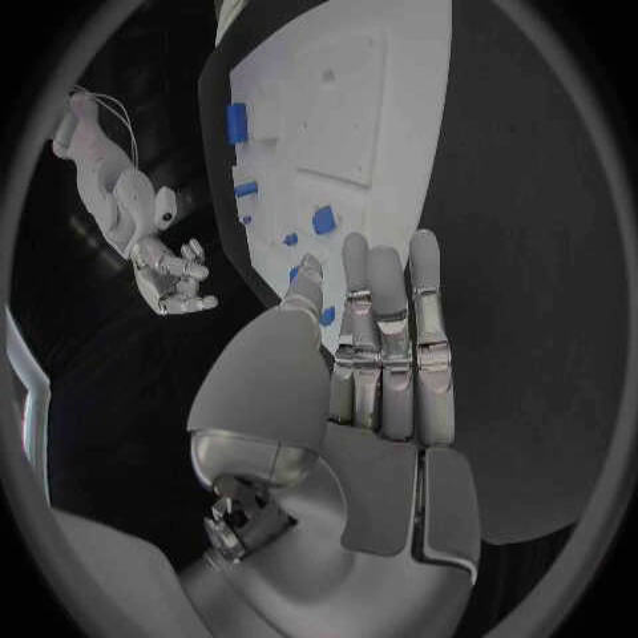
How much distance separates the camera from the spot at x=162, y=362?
65.3cm

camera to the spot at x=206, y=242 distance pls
85.8cm

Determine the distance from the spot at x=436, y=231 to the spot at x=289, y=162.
19.2cm

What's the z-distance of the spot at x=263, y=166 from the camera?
24.9cm

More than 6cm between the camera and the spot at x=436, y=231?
yes

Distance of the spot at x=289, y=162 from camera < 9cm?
no

